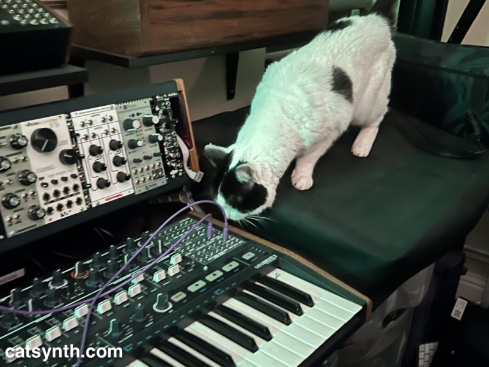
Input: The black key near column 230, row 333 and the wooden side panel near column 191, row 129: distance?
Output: 31.5 cm
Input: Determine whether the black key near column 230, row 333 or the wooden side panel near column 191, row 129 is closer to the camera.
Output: The black key
